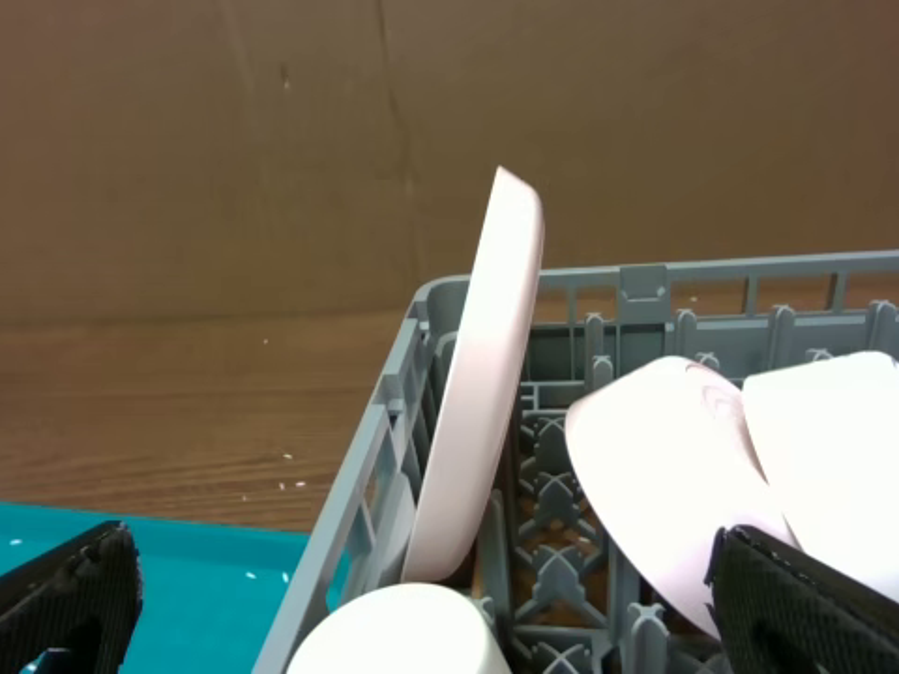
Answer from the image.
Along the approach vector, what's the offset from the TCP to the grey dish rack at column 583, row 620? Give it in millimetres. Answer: Something like 127 millimetres.
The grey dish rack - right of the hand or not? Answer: yes
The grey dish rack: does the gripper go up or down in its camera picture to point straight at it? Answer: Move the hand down.
